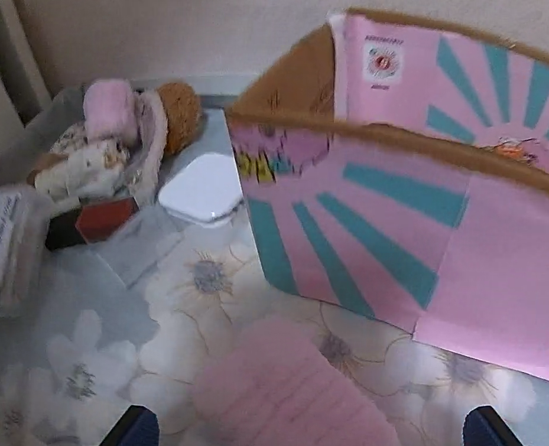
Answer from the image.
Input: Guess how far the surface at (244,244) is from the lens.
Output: 21 cm.
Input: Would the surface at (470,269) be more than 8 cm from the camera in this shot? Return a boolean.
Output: true
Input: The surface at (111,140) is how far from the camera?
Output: 26 cm or so.
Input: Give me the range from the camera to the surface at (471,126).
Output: It's about 23 cm away.
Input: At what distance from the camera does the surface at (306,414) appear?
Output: About 13 cm.
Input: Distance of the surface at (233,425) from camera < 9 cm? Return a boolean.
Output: false
